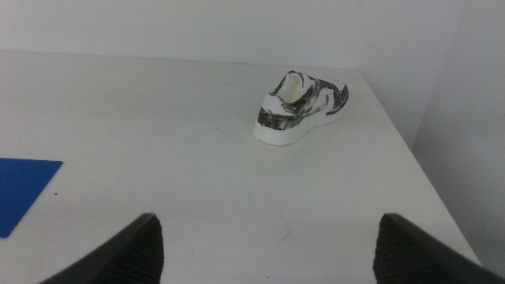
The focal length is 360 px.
How far do I need to slide sideways to line up with the shoe at pixel (x=304, y=105) in centimeters? Roughly is fine. Write numbers in words.
Answer:
right five centimetres
Along the approach axis only, how far from the fingertips to the shoe at pixel (x=304, y=105) in centimeters? Roughly is fine. Write numbers in words.
Answer:
thirty-one centimetres
